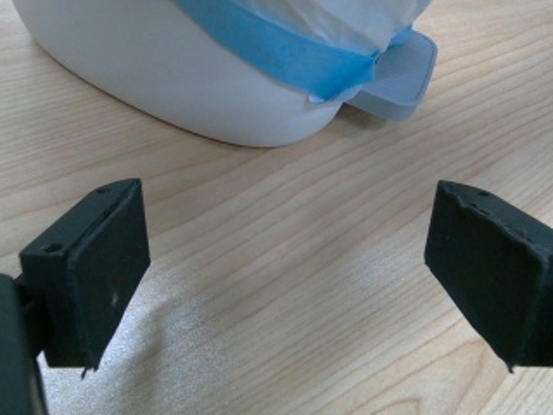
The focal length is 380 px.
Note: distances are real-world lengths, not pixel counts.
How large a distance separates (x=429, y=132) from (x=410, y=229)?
70 mm

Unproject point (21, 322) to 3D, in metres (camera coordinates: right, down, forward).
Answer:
(-0.041, 0.019, 0.059)

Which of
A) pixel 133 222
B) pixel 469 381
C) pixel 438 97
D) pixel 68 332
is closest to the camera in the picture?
pixel 68 332

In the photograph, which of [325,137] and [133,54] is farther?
[325,137]

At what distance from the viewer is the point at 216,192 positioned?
160 millimetres

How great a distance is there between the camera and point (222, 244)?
148mm

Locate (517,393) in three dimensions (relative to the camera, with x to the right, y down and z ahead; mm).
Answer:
(89, 69, 141)

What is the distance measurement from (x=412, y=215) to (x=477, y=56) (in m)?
0.167

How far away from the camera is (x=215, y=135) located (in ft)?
0.553

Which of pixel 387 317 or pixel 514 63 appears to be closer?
pixel 387 317

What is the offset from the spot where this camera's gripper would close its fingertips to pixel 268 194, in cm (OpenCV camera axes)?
(-1.0, -0.8, 5.4)

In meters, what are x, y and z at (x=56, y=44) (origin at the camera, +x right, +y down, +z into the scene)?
(-0.100, -0.074, 0.166)

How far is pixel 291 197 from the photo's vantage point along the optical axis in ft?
0.549

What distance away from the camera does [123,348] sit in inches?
4.72

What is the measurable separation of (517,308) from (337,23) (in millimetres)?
91

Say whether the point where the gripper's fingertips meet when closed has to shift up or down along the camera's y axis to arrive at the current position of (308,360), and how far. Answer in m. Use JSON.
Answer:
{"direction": "down", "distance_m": 0.051}

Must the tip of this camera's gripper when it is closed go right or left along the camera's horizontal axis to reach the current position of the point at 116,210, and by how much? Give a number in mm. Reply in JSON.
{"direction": "left", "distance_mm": 43}

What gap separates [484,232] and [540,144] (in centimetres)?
18.7

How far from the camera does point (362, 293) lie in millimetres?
150

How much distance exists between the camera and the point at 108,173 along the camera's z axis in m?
0.154

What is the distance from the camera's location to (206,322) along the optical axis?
0.130 metres

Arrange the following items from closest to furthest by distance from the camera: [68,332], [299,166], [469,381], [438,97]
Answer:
[68,332], [469,381], [299,166], [438,97]

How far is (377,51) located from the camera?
0.137 metres

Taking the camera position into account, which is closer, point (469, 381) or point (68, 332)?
point (68, 332)

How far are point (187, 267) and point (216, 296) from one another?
0.016 meters

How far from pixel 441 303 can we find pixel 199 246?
100 millimetres

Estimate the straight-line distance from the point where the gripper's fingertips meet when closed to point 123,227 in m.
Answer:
0.049
